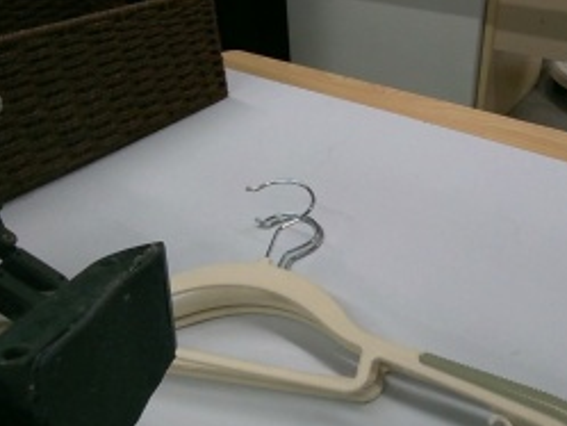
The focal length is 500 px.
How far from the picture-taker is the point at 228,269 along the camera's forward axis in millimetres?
319

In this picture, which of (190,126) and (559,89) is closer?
(190,126)

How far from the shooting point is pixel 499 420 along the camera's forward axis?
232 millimetres

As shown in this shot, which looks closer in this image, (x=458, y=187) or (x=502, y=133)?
(x=458, y=187)

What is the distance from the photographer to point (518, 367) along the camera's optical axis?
0.254 meters

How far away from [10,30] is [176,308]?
0.510 m

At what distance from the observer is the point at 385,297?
31.1 cm

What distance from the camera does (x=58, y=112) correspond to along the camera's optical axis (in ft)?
1.509

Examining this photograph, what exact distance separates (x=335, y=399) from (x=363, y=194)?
19.0cm

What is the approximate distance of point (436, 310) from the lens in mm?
295

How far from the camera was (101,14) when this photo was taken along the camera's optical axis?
462mm

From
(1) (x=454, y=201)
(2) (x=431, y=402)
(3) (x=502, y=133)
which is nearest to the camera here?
(2) (x=431, y=402)

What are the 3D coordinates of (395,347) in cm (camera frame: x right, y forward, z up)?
(6.2, 26.7, -7.5)

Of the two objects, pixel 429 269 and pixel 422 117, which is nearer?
pixel 429 269

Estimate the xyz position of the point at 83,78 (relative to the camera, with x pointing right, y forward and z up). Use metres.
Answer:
(-0.173, 0.466, 0.117)

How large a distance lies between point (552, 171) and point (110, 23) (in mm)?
409

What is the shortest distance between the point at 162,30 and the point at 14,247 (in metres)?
0.283

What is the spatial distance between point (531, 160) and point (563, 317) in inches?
7.25

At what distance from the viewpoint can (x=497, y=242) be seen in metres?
0.337

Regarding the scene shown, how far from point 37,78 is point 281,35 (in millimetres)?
1235

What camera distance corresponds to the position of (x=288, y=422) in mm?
252

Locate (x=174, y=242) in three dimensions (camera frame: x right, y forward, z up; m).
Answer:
(-0.080, 0.387, -0.023)

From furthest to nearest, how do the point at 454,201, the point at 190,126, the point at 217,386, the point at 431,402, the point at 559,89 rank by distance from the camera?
1. the point at 559,89
2. the point at 190,126
3. the point at 454,201
4. the point at 217,386
5. the point at 431,402
